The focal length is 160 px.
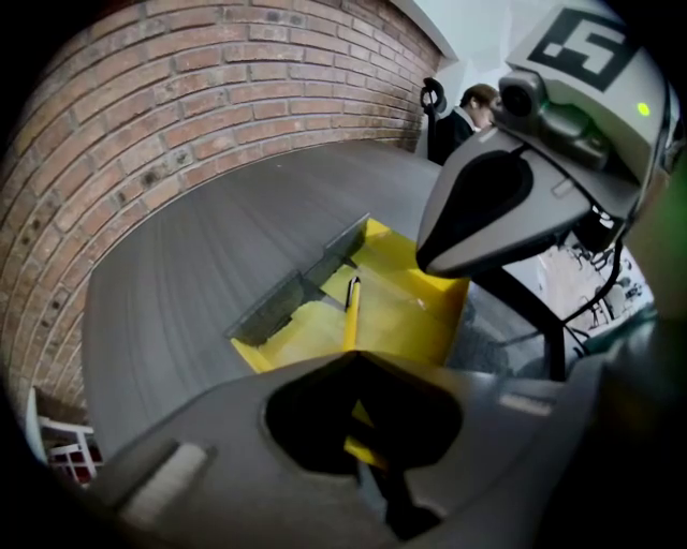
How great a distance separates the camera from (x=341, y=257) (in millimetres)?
194

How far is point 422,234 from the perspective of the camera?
0.350 ft

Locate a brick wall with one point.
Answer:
(162,95)

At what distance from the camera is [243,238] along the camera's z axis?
222 mm

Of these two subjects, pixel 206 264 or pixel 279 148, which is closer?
pixel 206 264

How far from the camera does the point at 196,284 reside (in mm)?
169

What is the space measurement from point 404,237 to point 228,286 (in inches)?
8.73

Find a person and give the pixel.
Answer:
(467, 114)

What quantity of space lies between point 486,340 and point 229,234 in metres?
0.350

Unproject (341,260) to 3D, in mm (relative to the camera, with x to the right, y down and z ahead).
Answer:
(-8, -16, 197)

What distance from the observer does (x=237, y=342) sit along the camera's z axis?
105 mm

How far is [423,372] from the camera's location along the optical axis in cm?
6.8

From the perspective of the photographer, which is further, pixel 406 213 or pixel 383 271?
pixel 406 213

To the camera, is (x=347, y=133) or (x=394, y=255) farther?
(x=347, y=133)

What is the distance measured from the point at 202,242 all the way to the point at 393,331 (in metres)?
0.309

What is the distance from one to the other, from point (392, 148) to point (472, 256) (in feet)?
2.502

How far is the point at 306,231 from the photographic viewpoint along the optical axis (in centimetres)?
24.1

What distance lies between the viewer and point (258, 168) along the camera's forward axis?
37.0cm

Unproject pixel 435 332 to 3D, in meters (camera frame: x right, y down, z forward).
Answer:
(0.096, 0.067, 0.161)
